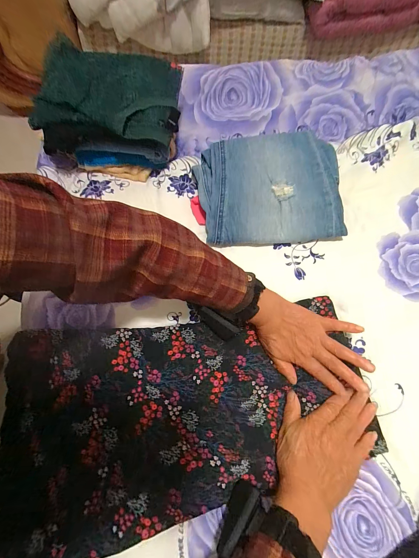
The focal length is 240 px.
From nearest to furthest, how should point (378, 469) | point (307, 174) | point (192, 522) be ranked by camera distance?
1. point (192, 522)
2. point (378, 469)
3. point (307, 174)

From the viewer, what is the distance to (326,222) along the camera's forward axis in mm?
419

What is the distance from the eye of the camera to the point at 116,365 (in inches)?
13.12

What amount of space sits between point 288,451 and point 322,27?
1535 mm

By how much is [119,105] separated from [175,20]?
884 millimetres

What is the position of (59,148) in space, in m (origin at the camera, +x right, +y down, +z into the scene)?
(-0.283, -0.246, 0.450)

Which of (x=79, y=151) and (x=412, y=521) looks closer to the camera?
(x=412, y=521)

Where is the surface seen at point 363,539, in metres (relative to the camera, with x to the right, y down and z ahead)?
(0.177, 0.299, 0.286)

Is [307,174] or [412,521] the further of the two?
[307,174]

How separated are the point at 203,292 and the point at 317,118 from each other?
1.580ft

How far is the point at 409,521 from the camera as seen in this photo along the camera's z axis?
11.66 inches

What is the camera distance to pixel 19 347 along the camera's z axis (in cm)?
35.3

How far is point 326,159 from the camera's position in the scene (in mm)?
440

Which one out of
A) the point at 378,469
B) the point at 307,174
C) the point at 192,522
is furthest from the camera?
the point at 307,174

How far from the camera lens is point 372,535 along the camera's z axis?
0.945ft

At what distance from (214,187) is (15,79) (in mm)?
1323

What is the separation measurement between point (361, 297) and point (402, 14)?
145.5cm

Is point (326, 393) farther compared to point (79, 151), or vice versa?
point (79, 151)

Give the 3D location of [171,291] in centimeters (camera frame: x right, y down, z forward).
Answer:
(-4.6, 1.5, 29.1)

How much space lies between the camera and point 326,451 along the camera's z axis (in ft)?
0.992

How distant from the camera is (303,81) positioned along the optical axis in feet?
1.805

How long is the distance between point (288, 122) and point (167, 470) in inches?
25.18

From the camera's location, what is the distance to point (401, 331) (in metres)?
0.384
